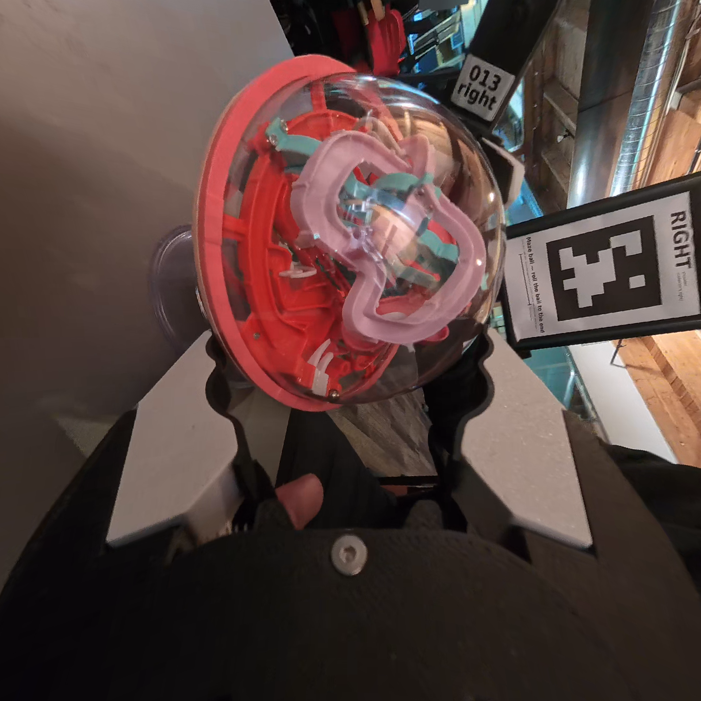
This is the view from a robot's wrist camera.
Input: Hey, which is nearer the camera, the spot at pixel (359,379) or the spot at pixel (100,20)?
Output: spot at pixel (359,379)
Input: Check whether the spot at pixel (469,211) lies at a greater depth than the spot at pixel (675,335). Yes or no?
Output: No
Input: I want to know how far the spot at pixel (523,462) is from the camera. I need it in inches. Digits only.
Output: 2.7
Input: Depth order question: does the spot at pixel (98,531) come after the spot at pixel (360,256) going away from the camera? Yes or no?
Output: No
